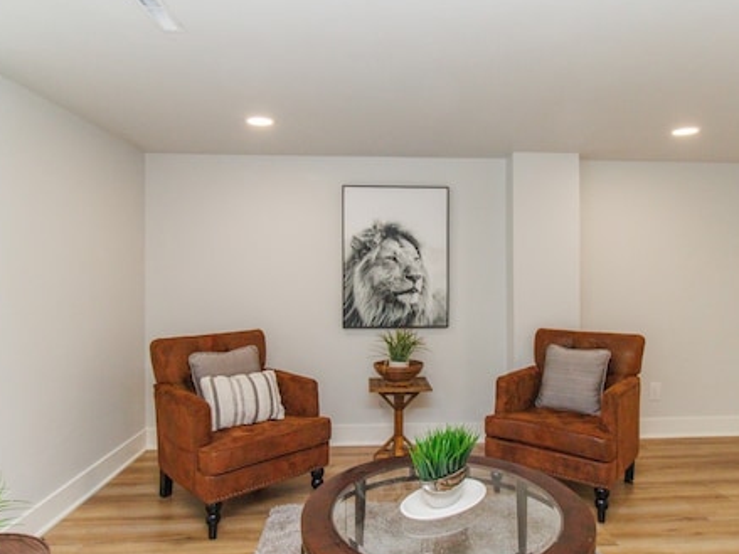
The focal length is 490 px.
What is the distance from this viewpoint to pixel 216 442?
2.66 meters

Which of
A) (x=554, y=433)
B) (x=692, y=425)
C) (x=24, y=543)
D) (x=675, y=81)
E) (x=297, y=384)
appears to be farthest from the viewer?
(x=692, y=425)

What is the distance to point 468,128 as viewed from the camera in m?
3.08

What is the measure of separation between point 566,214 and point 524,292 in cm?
67

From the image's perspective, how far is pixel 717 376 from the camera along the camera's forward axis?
3835mm

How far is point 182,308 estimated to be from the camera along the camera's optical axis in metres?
3.90

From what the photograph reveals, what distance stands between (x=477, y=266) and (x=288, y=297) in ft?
4.93

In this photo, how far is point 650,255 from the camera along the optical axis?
3.85 m

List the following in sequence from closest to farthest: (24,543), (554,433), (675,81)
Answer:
(24,543) → (675,81) → (554,433)

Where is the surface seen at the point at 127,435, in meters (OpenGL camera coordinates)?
(-1.69, -1.12, -3.61)

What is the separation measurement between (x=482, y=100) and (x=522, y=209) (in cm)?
127

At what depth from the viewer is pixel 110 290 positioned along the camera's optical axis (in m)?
3.38

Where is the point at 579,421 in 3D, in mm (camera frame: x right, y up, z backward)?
(1247, -855, -2813)

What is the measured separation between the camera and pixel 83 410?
305 centimetres

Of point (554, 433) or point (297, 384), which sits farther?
point (297, 384)

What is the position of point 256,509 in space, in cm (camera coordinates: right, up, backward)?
(-63, -132, -284)

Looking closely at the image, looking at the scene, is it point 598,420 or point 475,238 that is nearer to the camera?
point 598,420

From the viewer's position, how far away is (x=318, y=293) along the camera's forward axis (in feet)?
12.8

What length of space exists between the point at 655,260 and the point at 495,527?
119 inches

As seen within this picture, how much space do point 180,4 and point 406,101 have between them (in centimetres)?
122

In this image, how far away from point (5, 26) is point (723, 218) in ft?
15.3

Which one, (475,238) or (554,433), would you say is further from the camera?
(475,238)

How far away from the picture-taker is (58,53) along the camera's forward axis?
219 centimetres
